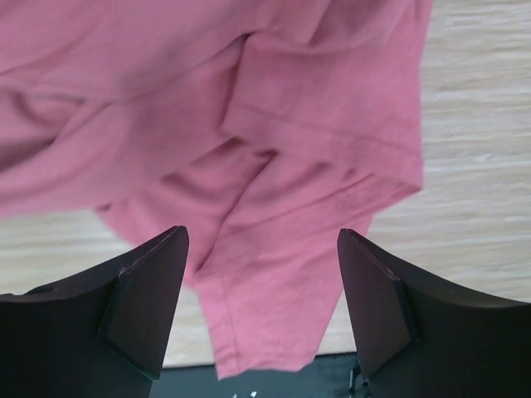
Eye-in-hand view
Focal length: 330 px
### In 3D, how far are the fingertips from the cloth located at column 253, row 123?
~9.2 cm

